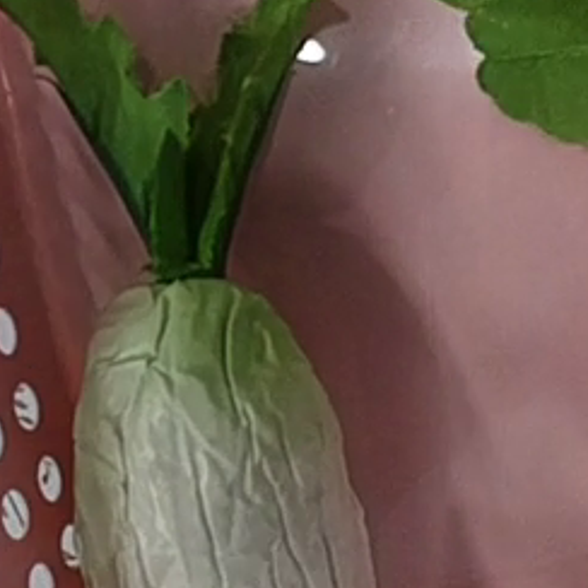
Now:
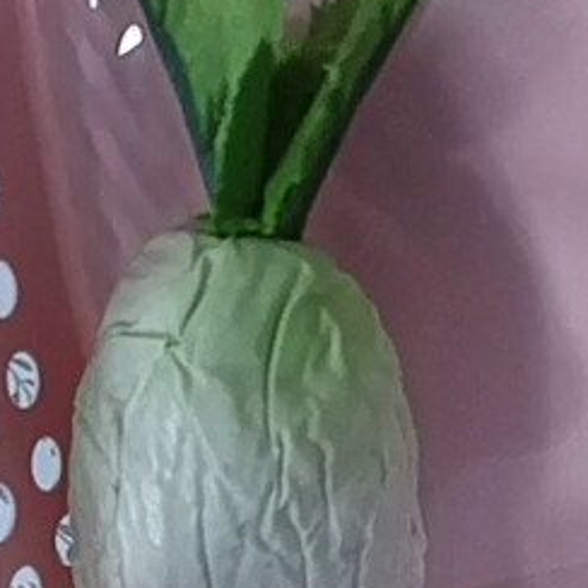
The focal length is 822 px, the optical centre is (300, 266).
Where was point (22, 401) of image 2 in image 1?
[28, 422]
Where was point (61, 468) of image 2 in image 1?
[62, 483]
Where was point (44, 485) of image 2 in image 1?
[49, 496]
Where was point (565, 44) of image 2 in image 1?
[441, 94]
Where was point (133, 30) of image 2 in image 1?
hidden
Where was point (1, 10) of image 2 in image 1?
out of view
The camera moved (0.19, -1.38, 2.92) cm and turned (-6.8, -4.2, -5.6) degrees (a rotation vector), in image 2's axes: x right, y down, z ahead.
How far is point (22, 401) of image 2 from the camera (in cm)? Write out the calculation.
Same point in image 1: (28, 422)
Lens distortion: too large to triangulate
Depth by eye ≈ 12.1 cm
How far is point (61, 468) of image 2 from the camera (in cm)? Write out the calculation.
Same point in image 1: (62, 483)
Lens distortion: too large to triangulate
Depth by eye ≈ 12.9 cm
